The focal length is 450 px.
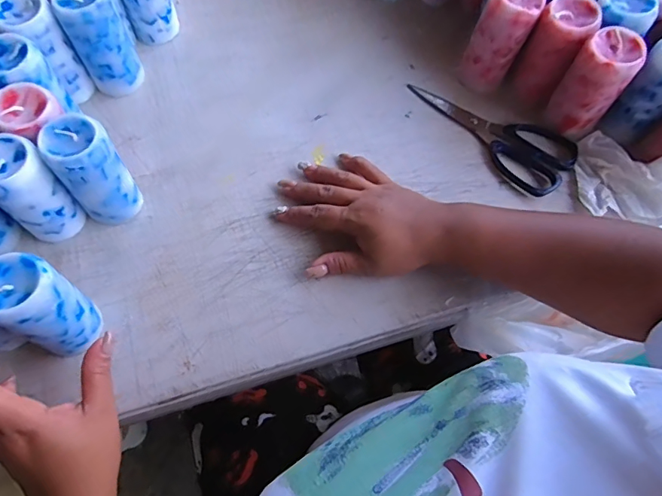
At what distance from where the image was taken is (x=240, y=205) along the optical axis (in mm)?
439

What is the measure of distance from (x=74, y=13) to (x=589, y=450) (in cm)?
49.2

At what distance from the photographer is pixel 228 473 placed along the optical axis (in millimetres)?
457

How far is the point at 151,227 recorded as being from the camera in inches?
16.72

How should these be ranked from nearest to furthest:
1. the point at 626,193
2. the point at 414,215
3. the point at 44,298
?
the point at 44,298, the point at 414,215, the point at 626,193

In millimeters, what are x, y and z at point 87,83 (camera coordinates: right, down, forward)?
(-250, -167, 471)

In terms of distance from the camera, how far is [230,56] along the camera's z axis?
51.9cm

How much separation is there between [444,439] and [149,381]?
24.2 cm

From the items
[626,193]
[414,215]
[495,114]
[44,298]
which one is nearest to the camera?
[44,298]

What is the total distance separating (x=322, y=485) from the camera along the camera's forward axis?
251 millimetres

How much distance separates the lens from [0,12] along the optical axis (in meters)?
0.40

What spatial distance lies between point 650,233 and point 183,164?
40.7 centimetres

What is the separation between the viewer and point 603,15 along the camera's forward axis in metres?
0.43

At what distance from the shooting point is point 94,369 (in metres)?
0.31

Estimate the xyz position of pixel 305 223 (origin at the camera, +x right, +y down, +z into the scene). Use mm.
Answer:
(-24, -21, 416)

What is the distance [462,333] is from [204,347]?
23.8 centimetres

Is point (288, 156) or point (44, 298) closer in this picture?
point (44, 298)

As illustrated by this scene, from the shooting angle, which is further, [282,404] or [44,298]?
[282,404]

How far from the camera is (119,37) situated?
17.32 inches

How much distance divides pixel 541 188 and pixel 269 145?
275mm

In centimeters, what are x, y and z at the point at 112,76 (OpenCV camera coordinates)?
(-21.9, -17.0, 46.2)

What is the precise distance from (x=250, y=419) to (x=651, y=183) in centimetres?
46.3
